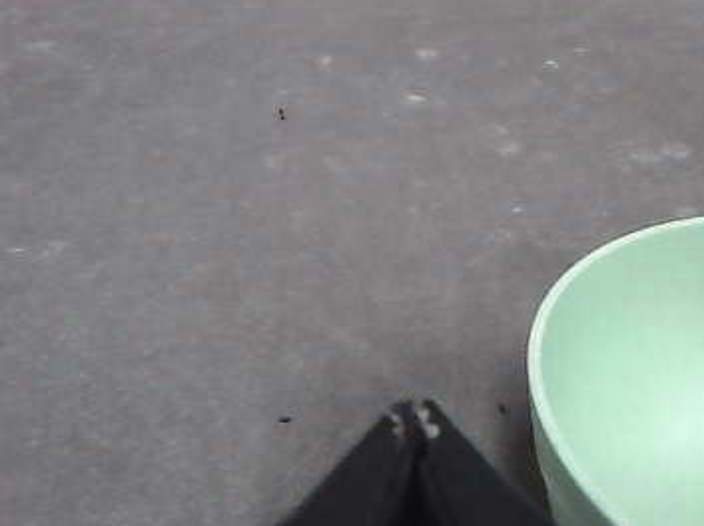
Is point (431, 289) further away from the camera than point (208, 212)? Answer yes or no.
No
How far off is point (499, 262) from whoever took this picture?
38.2 cm
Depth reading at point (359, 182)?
44.6 cm
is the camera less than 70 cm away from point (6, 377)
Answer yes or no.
Yes
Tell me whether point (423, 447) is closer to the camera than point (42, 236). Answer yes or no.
Yes
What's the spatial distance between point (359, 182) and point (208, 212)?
7.5 cm
